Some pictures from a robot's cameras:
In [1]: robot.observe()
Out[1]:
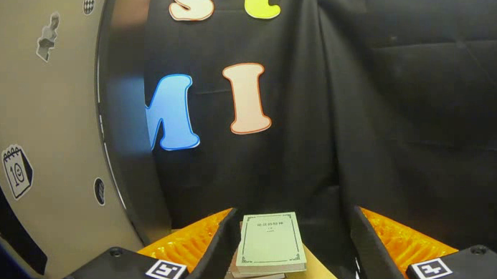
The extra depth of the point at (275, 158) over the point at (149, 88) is 13.2 cm.
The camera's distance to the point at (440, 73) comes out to 48.1 cm.
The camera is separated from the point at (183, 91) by 76.6 cm.
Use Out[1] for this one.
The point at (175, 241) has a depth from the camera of 10.9 cm.
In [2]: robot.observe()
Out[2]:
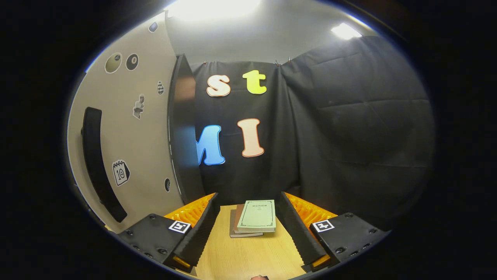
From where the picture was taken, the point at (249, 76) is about 87.8 cm away.
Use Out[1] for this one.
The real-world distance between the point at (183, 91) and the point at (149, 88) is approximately 12.5 cm.
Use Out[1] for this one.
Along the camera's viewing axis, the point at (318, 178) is 85.1 cm out.
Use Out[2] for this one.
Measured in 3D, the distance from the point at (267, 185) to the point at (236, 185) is 22.5 cm.
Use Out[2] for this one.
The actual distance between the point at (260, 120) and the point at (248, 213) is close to 67.0 cm.
